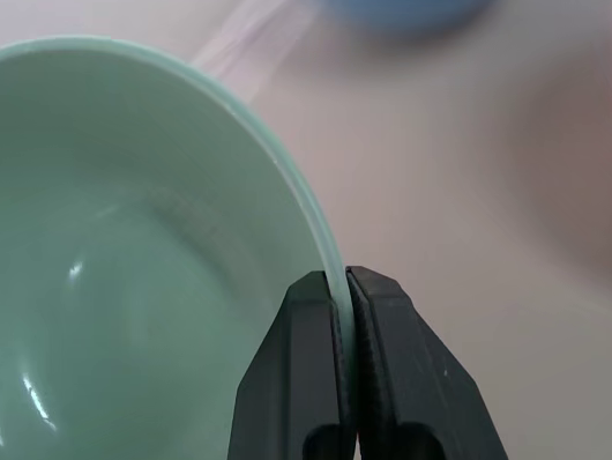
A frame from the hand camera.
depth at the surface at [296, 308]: 2.9 in
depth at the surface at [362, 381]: 2.8 in
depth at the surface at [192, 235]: 4.9 in
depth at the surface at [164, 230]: 5.0 in
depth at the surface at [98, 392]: 5.2 in
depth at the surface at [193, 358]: 5.0 in
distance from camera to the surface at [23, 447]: 5.1 in
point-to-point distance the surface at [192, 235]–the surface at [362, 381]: 2.8 in
